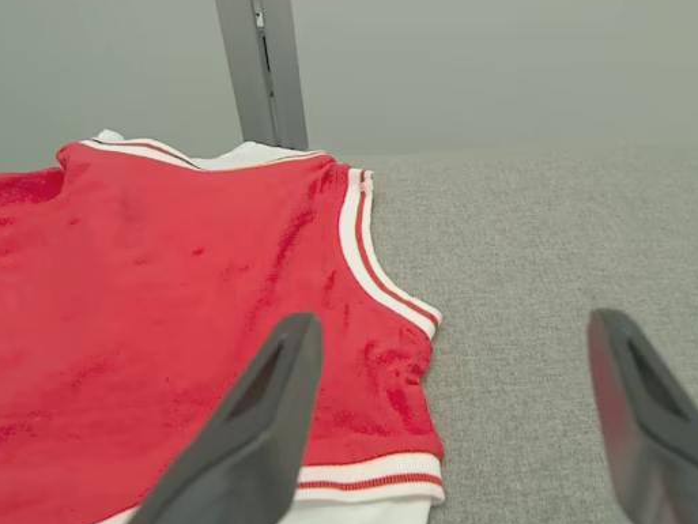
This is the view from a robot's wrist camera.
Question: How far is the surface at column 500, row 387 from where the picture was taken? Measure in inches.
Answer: 9.9 inches

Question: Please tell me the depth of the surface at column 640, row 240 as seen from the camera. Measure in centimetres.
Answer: 33.3 centimetres

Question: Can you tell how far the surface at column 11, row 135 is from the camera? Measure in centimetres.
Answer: 76.0 centimetres

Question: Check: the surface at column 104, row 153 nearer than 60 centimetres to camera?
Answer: yep

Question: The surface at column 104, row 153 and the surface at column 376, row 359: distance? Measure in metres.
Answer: 0.236 metres

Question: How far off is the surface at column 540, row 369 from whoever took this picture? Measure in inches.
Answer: 10.1 inches

